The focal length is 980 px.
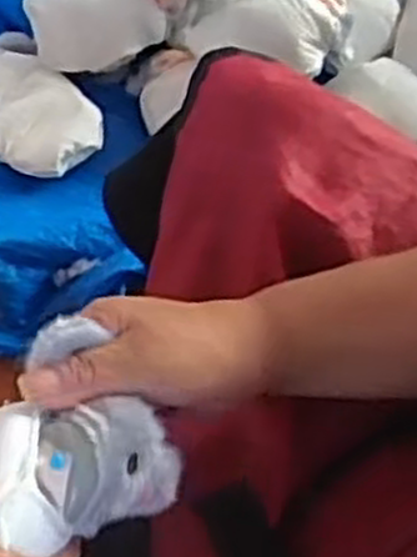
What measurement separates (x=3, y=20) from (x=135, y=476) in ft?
2.572

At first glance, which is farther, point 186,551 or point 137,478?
point 186,551

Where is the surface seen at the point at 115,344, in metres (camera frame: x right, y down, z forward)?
(-0.045, 0.031, 0.475)

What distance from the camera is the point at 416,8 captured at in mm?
1143

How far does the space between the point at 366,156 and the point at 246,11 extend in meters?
0.509

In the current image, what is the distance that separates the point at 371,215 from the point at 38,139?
0.553m

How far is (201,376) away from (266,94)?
18.1 centimetres

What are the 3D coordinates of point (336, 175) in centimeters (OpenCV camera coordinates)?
(7.2, -5.8, 55.7)

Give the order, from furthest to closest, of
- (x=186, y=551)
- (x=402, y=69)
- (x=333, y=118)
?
(x=402, y=69)
(x=333, y=118)
(x=186, y=551)

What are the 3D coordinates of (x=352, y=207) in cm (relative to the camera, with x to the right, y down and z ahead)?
(7.9, -3.9, 55.0)

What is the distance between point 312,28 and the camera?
1036 millimetres

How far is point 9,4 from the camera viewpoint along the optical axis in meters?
1.105

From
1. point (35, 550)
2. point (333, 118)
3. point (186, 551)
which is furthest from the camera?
point (333, 118)

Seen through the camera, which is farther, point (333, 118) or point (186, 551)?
point (333, 118)

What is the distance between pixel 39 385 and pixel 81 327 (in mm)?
35

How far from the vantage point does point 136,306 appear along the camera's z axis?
19.22 inches

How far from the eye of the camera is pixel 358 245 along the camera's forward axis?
0.541m

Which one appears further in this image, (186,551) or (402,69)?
(402,69)

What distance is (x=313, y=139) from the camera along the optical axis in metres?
0.562

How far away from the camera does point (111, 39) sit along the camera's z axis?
105.2 cm

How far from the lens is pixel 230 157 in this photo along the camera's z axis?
573 millimetres

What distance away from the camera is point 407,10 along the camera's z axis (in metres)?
1.144

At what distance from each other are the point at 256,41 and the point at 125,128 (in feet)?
0.580
